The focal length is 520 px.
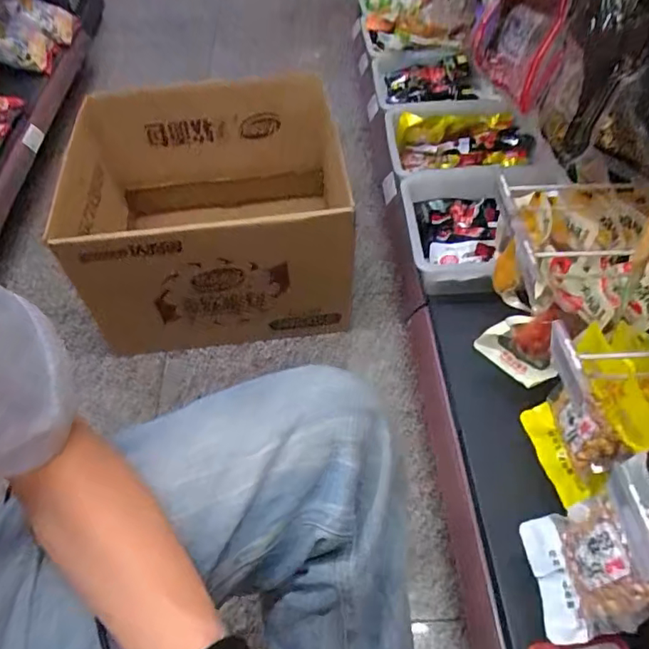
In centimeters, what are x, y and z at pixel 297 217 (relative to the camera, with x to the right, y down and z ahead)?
(-4.3, -16.9, 83.0)

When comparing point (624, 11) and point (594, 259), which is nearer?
point (624, 11)

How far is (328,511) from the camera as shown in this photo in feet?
1.30

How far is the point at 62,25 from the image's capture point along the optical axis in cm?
160.6

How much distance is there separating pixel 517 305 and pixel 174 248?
54.2 centimetres

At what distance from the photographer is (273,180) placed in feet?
4.49

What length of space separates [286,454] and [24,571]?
0.20 meters

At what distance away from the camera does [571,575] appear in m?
0.52

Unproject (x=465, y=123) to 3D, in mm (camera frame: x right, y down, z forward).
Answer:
(314, -448, 1176)

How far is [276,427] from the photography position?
1.337 feet

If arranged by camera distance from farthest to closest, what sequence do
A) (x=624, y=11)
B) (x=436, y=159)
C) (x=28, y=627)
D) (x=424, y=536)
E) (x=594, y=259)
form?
(x=436, y=159) > (x=424, y=536) > (x=594, y=259) > (x=624, y=11) > (x=28, y=627)

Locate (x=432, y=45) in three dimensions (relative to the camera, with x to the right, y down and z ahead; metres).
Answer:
(0.315, -0.817, 1.546)

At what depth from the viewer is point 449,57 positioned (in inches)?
63.51

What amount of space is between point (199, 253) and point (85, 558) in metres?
0.62

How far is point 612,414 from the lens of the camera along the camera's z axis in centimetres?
52.9

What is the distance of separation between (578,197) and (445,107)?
0.74 m

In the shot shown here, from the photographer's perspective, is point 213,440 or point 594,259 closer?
point 213,440

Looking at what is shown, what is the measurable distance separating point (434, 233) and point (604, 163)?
425mm

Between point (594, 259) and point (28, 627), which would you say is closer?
point (28, 627)

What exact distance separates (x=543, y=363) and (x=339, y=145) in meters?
0.73

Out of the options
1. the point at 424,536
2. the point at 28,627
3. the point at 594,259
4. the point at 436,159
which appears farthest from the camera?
the point at 436,159

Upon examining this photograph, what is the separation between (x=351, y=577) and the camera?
1.360 feet

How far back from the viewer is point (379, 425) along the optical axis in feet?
1.40
